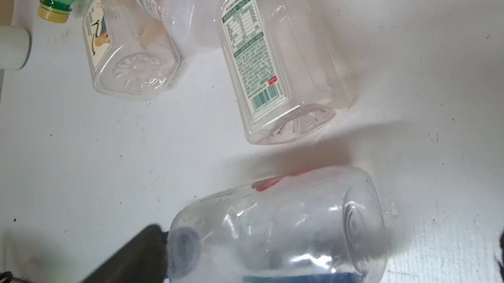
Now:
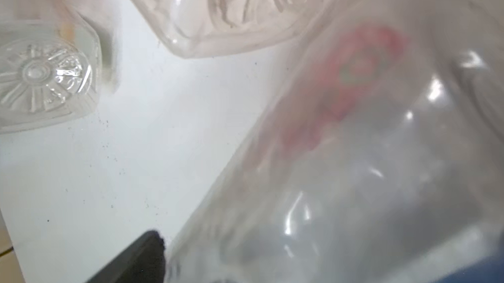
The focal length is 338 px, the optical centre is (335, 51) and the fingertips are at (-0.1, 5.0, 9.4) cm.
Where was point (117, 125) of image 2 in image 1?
[155, 109]
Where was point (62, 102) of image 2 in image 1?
[140, 88]
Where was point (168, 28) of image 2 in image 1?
[252, 131]
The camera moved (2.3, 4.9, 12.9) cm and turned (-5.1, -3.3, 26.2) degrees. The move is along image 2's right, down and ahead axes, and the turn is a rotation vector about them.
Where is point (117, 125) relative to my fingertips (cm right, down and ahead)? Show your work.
Same point in image 1: (155, 109)
Lens distortion: small
Without the rotation = (155, 109) rotated by (5.1, 3.3, -26.2) degrees = (217, 144)
Shift in x = 217 - 117 = 100 px
Pixels from centre = 217 - 335 = -118 px
Depth = (focal length * move right - pixels from centre * move ahead) / shift = (338 * 2.3 - (-118) * 12.9) / 100 = (777.4 - (-1522.2)) / 100 = 2299.6 / 100 = 23.0 cm
Right of the camera ~ -15.0 cm
Down from the camera ~ 4.8 cm
Offset = (right, down, depth) - fingertips = (-15.0, 4.8, 23.0) - (-0.1, 5.0, 9.4) = (-14.9, -0.2, 13.6) cm
Between the fingers? no
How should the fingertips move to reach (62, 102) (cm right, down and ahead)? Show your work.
Same point in image 1: (140, 88)
Lens distortion: small
Without the rotation = (140, 88) rotated by (5.1, 3.3, -26.2) degrees = (195, 132)
Shift in x = 195 - 62 = 133 px
Pixels from centre = 195 - 335 = -140 px
Depth = (focal length * move right - pixels from centre * move ahead) / shift = (338 * 2.3 - (-140) * 12.9) / 133 = (777.4 - (-1806)) / 133 = 2583.4 / 133 = 19.4 cm
Right of the camera ~ -15.8 cm
Down from the camera ~ 2.8 cm
Offset = (right, down, depth) - fingertips = (-15.8, 2.8, 19.4) - (-0.1, 5.0, 9.4) = (-15.7, -2.2, 10.0) cm
Between the fingers? no
